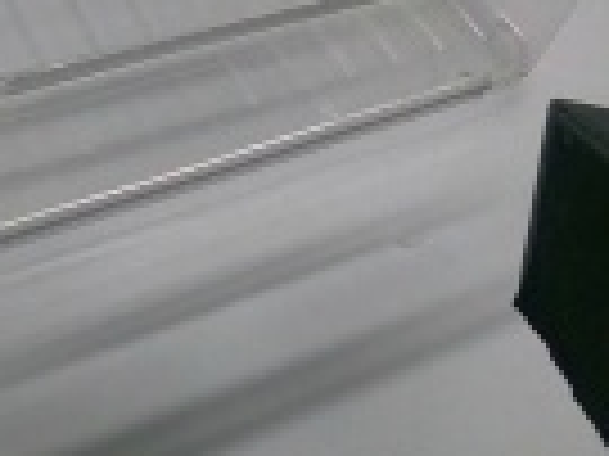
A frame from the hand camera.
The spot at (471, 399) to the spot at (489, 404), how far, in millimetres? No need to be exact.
3mm
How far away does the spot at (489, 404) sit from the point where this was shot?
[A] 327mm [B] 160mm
B
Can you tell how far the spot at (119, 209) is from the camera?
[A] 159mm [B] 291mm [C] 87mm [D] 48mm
A
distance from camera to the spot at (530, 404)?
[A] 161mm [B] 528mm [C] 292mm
A
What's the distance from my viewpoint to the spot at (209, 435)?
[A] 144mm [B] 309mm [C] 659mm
A
